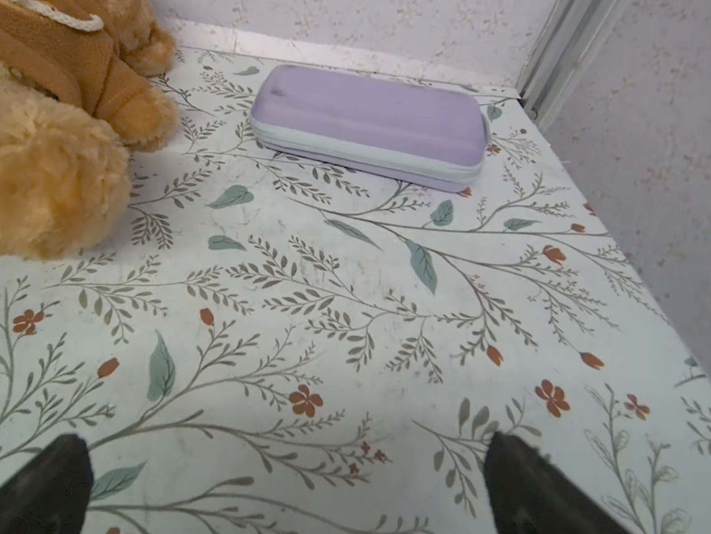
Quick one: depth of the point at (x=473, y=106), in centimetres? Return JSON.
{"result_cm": 32.4}

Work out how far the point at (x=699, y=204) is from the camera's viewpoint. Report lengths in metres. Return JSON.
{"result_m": 0.367}

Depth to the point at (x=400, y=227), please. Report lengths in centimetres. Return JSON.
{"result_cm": 29.1}

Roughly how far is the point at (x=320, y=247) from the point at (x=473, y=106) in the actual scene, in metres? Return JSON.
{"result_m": 0.162}

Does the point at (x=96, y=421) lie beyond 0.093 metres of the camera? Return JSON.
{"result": true}

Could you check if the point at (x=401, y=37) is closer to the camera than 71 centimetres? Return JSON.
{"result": true}

